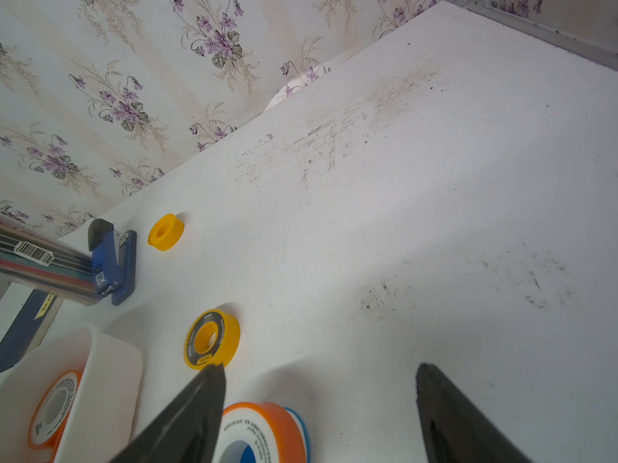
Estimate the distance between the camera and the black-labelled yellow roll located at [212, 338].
Maybe 269 millimetres.
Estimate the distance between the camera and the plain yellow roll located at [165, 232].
Maybe 410 millimetres.
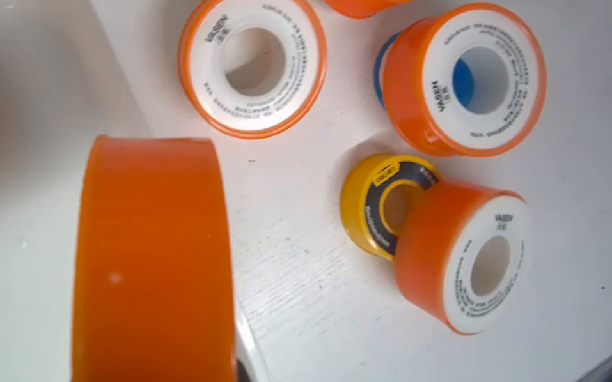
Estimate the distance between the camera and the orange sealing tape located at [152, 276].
Maybe 68 millimetres.
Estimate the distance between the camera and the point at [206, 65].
Maybe 194 millimetres.
